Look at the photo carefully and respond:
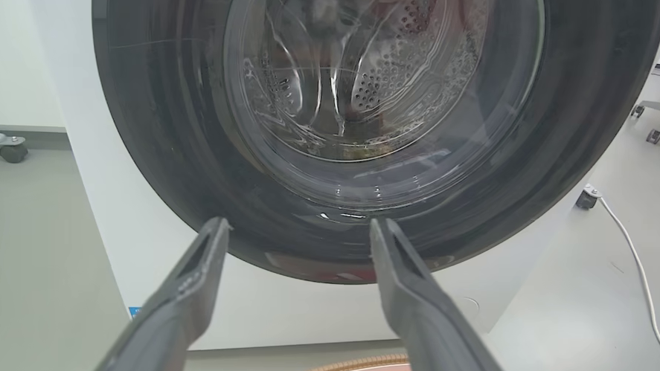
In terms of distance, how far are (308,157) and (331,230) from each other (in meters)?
0.086

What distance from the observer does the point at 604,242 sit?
98.1 cm

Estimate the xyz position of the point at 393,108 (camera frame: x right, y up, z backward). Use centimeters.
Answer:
(7.0, 8.5, -42.0)

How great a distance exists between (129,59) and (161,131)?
6.4cm

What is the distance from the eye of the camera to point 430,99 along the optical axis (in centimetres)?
42.1

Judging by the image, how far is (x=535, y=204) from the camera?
0.422 m

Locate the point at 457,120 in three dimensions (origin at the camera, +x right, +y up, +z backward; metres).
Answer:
(0.142, 0.072, -0.428)

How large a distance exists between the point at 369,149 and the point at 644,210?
44.08 inches

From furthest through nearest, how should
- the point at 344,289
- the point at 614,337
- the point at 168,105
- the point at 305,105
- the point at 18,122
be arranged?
1. the point at 18,122
2. the point at 614,337
3. the point at 344,289
4. the point at 305,105
5. the point at 168,105

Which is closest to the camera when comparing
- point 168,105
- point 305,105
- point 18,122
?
point 168,105

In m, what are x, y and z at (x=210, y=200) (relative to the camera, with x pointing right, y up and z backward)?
(-0.120, -0.016, -0.358)

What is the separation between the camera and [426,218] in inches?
16.83

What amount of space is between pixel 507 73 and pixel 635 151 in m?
1.458

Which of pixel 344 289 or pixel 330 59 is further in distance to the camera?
pixel 344 289

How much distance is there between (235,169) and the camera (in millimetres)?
361

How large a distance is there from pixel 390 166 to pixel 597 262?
0.771 meters

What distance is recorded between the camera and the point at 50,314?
0.595 metres

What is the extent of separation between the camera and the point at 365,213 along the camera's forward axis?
0.421 m

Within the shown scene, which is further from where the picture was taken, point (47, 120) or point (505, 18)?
point (47, 120)

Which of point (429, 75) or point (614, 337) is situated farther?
point (614, 337)

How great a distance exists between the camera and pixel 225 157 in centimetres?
35.2

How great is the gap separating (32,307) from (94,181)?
45.3 centimetres

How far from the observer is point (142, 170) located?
1.062 feet
